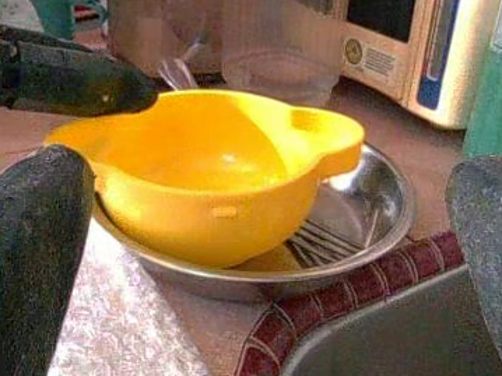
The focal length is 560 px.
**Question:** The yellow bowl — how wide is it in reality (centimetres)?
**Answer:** 12.0 centimeters

